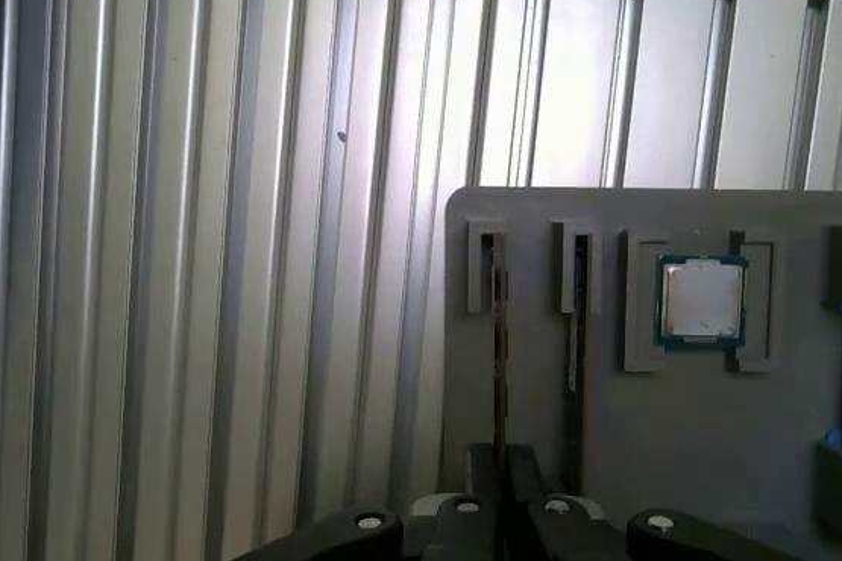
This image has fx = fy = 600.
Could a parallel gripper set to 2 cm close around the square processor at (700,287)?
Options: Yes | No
No
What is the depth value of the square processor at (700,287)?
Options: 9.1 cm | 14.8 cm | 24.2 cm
24.2 cm
